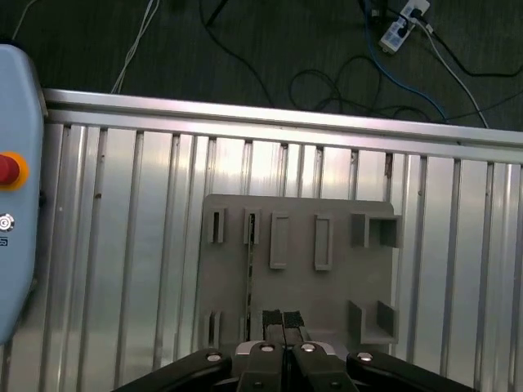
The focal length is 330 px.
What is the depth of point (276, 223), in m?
0.339
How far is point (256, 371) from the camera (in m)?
0.097
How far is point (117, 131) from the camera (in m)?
0.353
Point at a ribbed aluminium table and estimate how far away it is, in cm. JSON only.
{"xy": [123, 269], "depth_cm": 35.0}
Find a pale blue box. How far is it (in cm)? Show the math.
Location: (17, 122)
Edge pixels: (23, 51), (23, 305)
Size in pixels = 305 - 51 = 254 px
Real size ≈ 24.9 cm
Depth = focal length · real size / size in pixels = 330 · 24.9 / 254 = 32.4 cm
